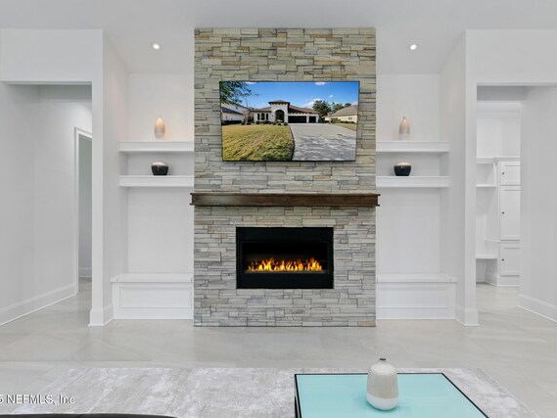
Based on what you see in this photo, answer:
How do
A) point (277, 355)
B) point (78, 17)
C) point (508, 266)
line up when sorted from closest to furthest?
1. point (277, 355)
2. point (78, 17)
3. point (508, 266)

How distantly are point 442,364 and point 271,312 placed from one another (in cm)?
183

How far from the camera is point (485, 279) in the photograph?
676 centimetres

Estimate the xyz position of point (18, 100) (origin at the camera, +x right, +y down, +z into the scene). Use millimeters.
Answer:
(-3006, -1255, 4671)

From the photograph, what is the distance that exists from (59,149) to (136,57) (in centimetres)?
178

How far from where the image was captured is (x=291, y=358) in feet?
11.0

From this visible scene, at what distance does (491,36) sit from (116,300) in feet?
16.7

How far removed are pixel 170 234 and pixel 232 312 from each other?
1385 millimetres

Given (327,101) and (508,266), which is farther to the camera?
(508,266)

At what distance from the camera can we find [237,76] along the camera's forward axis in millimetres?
4460

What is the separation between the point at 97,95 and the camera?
14.4 feet

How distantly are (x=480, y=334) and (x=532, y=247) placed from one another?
1.68 meters

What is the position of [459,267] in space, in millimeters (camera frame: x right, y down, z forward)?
(2046, 663, 4538)

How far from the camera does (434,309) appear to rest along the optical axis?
4614mm

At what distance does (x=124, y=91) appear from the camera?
5.04m

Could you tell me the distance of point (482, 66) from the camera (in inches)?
174

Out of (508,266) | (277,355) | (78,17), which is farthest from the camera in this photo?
(508,266)

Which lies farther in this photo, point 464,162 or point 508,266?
point 508,266

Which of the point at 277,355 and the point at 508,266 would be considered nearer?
the point at 277,355

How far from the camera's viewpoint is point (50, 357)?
3395 millimetres

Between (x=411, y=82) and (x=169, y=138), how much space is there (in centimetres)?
318

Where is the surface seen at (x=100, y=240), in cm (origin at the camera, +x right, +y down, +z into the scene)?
(-194, 34, 441)

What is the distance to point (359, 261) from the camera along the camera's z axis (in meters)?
4.47
